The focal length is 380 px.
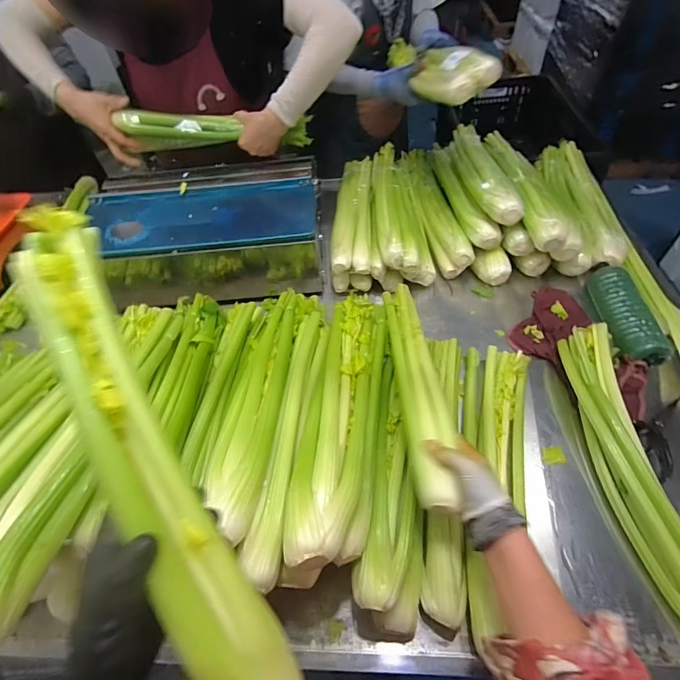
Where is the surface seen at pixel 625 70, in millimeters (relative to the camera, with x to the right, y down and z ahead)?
(1367, -1290, 1837)

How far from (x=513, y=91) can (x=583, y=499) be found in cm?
143.0

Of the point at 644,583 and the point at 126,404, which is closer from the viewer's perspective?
the point at 126,404

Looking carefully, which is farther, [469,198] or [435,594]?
[469,198]

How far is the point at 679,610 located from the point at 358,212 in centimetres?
82.3

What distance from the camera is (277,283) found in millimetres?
838

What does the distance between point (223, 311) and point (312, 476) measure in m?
0.369

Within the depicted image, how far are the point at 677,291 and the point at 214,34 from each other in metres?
1.505

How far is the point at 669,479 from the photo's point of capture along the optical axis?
571mm

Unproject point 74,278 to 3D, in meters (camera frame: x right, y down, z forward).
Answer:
(-0.218, -0.051, 0.315)

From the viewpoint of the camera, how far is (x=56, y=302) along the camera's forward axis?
30.4cm

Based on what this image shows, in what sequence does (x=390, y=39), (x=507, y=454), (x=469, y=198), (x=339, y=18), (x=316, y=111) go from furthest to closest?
(x=316, y=111) > (x=390, y=39) > (x=469, y=198) > (x=339, y=18) > (x=507, y=454)

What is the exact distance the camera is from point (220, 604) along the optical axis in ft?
0.917

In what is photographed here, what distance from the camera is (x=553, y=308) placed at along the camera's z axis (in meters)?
0.765

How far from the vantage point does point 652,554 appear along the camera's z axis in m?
0.492

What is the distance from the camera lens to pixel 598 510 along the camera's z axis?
570 millimetres

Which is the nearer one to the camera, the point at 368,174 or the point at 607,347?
the point at 607,347

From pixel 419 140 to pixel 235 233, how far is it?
6.107 feet

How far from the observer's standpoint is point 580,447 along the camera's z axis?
616mm

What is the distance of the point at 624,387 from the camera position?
635 millimetres

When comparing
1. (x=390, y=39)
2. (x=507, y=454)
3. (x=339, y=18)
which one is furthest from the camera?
(x=390, y=39)

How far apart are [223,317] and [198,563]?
18.09 inches

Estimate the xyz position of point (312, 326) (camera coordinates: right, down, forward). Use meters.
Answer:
(-0.046, -0.023, 0.649)
